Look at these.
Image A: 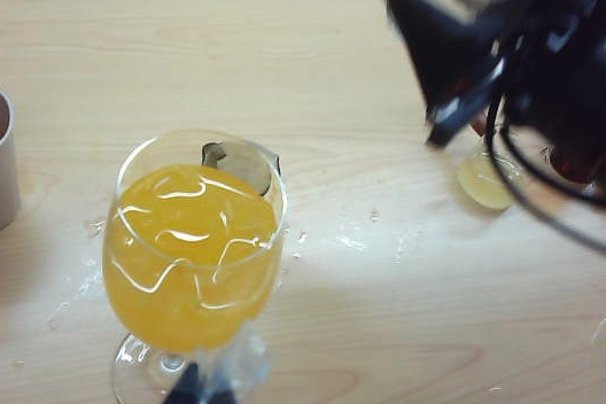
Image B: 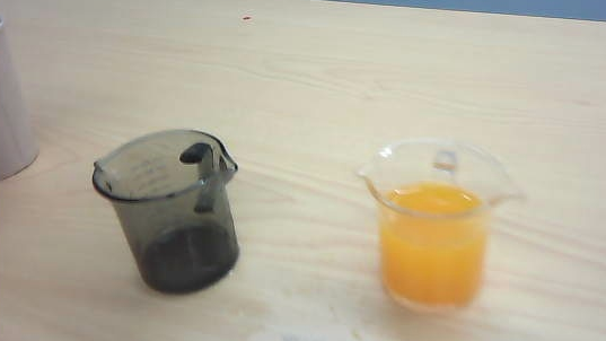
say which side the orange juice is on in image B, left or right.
Right
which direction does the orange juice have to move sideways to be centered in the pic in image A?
Right
